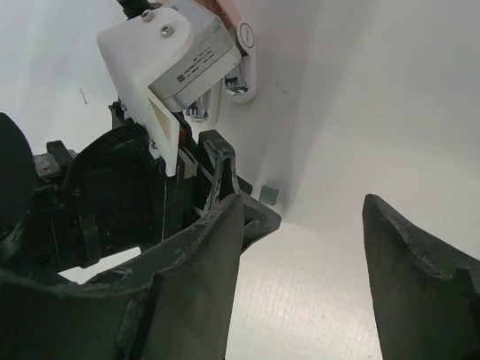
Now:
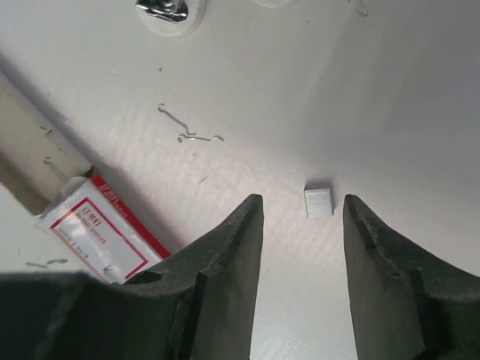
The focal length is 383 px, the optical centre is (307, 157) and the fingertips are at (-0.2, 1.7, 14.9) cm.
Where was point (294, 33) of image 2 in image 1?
[254, 111]
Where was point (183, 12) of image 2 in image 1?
[205, 116]
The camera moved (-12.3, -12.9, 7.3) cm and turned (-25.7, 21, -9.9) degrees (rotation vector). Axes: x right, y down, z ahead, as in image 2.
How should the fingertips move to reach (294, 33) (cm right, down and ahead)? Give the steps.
Match in image 1: (254, 111)
Lens distortion: small
Without the rotation = (254, 111) rotated by (25.7, -21, 9.9) degrees = (97, -139)
Parallax in x = 97 - 294 = -197 px
Pixels from centre = 97 - 307 = -210 px
Depth = (focal length * move right - pixels from centre * move ahead) / parallax = (383 * (-12.3) - (-210) * 7.3) / (-197) = (-4710.9 - (-1533)) / (-197) = -3177.9 / (-197) = 16.1 cm
Right of the camera = (x - centre x) * depth / focal length = (294 - 307) * 16.1 / 383 = -0.5 cm
Down from the camera = (y - centre y) * depth / focal length = (33 - 157) * 16.1 / 383 = -5.2 cm
From the fingertips = (right, down, depth) - fingertips = (-0.5, -5.2, 16.1) - (-0.2, 1.7, 14.9) = (-0.3, -6.9, 1.2) cm
Between the fingers? no
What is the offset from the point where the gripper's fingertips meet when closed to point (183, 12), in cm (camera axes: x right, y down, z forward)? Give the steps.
Match in image 1: (205, 116)
Lens distortion: small
Without the rotation = (205, 116) rotated by (25.7, -21, 9.9) degrees = (16, -157)
Parallax in y = -157 - 12 = -169 px
Pixels from centre = -157 - 157 = -314 px
Depth = (focal length * move down - pixels from centre * move ahead) / parallax = (383 * (-12.9) - (-314) * 7.3) / (-169) = (-4940.7 - (-2292.2)) / (-169) = -2648.5 / (-169) = 15.7 cm
Right of the camera = (x - centre x) * depth / focal length = (183 - 307) * 15.7 / 383 = -5.1 cm
Down from the camera = (y - centre y) * depth / focal length = (12 - 157) * 15.7 / 383 = -5.9 cm
From the fingertips = (right, down, depth) - fingertips = (-5.1, -5.9, 15.7) - (-0.2, 1.7, 14.9) = (-4.9, -7.6, 0.8) cm
Between the fingers? no
